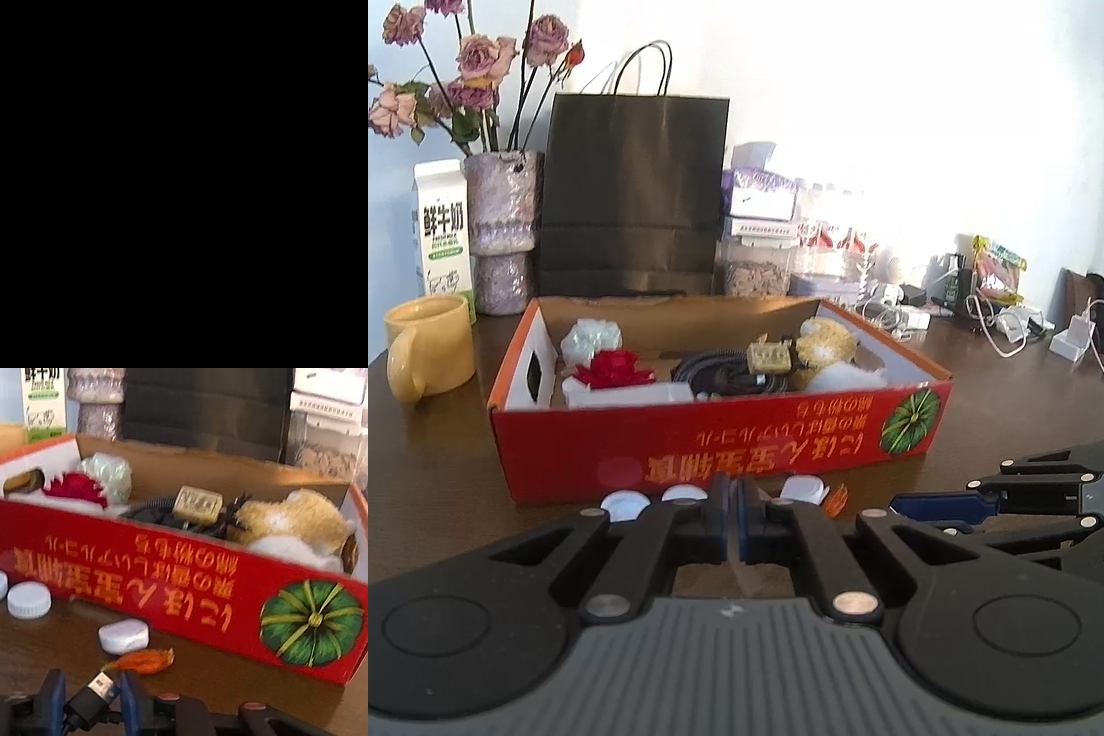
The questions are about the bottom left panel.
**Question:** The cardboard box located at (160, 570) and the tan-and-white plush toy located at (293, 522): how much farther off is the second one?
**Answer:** 6.5 cm

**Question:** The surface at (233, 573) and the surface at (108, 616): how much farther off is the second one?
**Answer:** 4.0 cm

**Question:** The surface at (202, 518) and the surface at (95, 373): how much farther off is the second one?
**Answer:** 31.4 cm

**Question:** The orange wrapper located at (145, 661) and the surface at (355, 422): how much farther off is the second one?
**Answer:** 25.9 cm

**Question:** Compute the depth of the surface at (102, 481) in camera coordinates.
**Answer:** 40.7 cm

